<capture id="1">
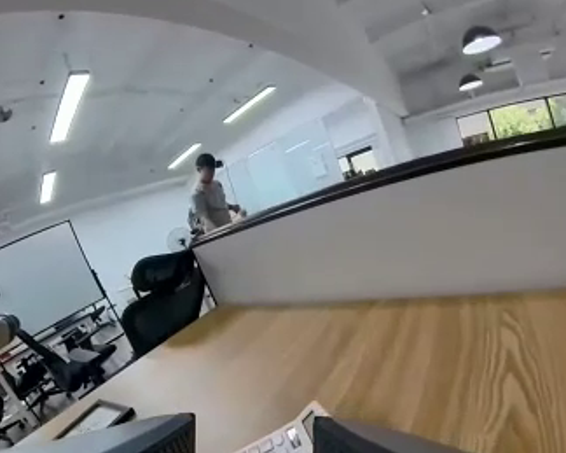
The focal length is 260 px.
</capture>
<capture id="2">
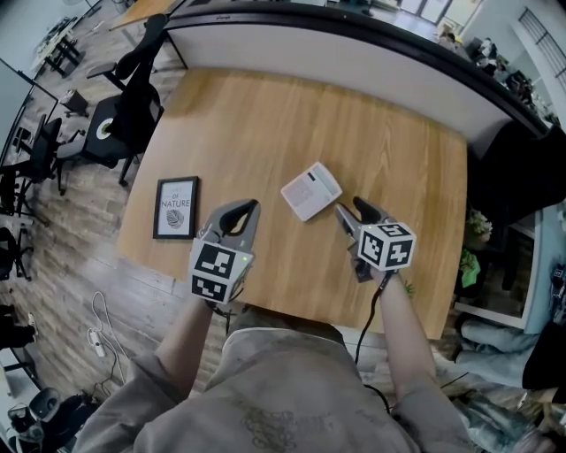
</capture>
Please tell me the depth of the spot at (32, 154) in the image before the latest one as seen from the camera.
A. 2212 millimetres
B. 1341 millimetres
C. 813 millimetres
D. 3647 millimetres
D.
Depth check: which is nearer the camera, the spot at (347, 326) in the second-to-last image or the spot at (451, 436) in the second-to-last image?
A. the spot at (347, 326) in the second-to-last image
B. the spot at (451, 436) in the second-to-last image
B.
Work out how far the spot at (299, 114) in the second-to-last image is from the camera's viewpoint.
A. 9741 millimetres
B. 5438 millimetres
B.
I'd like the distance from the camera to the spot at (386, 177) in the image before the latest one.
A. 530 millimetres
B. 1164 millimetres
A.
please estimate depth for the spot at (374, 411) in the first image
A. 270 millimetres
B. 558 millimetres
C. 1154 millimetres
A.
